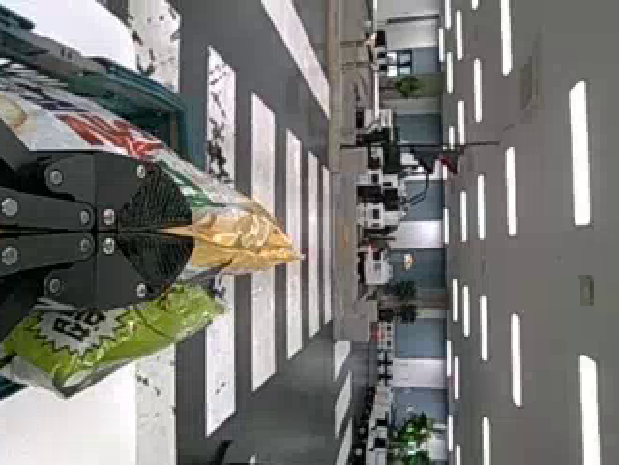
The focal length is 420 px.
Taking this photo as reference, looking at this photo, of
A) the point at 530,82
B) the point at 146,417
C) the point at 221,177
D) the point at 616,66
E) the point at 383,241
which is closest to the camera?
the point at 146,417

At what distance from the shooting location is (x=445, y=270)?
14.33m

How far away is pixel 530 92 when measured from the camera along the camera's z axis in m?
5.05

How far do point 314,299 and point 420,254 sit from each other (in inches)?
398.45

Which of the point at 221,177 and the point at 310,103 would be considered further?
the point at 310,103

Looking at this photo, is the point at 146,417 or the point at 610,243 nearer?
the point at 146,417

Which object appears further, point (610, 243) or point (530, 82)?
point (530, 82)

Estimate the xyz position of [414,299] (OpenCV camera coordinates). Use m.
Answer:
(3.658, 2.311, 14.407)

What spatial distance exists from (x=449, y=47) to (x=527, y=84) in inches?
296.76

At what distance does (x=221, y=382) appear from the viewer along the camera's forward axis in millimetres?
2601

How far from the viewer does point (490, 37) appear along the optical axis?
23.239 ft

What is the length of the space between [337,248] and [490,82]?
3994mm

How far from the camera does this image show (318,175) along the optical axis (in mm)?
5597

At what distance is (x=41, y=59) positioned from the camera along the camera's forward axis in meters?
0.26

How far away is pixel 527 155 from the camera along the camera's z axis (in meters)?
5.34

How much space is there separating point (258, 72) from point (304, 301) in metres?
2.52

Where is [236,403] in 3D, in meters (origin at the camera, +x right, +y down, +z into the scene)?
(-0.485, 1.156, 2.843)

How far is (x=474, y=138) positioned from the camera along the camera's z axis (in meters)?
8.62

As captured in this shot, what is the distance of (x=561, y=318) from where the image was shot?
416.9 centimetres

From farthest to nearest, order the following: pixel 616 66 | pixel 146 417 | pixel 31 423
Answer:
pixel 616 66, pixel 146 417, pixel 31 423

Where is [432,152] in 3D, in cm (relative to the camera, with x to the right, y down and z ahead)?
(185.7, -121.2, 626.0)

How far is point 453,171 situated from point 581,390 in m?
3.53

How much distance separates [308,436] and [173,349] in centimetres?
336.1
